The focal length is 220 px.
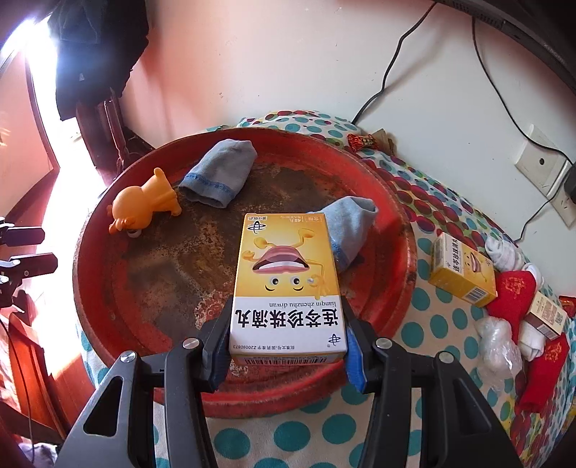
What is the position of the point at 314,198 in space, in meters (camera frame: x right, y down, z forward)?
(0.031, -0.053, 0.248)

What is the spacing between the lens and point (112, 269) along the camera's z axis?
0.169m

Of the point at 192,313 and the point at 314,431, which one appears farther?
the point at 192,313

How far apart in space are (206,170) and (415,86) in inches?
13.52

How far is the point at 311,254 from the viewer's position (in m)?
0.113

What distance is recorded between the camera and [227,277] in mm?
180

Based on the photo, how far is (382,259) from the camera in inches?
7.74

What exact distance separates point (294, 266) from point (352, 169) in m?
0.191

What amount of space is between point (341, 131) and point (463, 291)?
0.977ft

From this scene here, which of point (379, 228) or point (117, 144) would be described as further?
point (117, 144)

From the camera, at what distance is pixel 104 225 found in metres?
0.177

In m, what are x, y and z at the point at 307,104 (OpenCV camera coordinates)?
(0.043, -0.301, 0.408)

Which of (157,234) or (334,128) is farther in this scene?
(334,128)

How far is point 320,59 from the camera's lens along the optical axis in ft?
1.036

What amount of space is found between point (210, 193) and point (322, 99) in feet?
1.072

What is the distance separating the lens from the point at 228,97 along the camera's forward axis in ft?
1.763

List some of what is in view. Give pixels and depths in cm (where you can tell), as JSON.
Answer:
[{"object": "wall socket", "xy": [544, 166]}, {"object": "brown box", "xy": [547, 317]}, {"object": "round red tray", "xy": [403, 230], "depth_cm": 17.8}, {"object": "crumpled plastic bag", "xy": [499, 342]}]

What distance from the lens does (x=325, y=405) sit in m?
0.123
